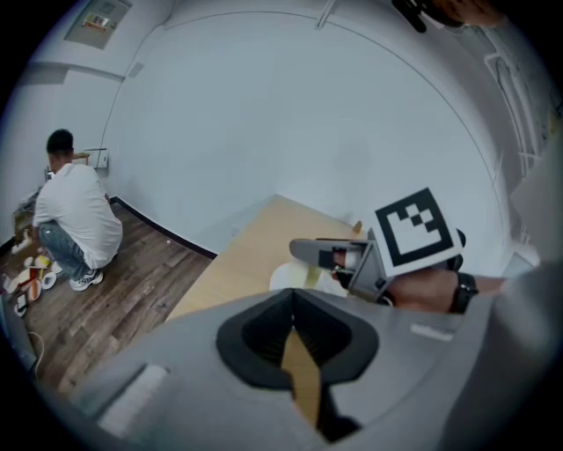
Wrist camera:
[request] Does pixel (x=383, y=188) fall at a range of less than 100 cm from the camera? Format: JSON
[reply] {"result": true}
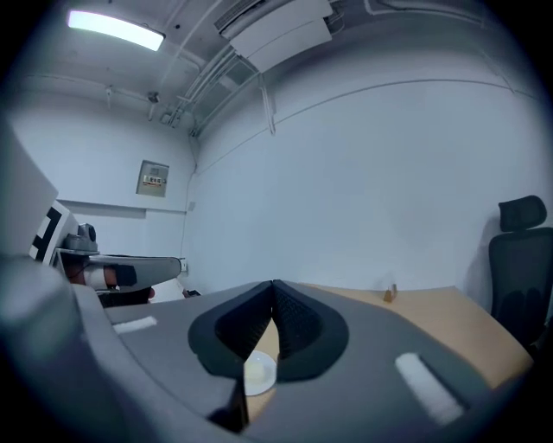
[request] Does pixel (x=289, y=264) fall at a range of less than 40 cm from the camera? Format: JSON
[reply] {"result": false}
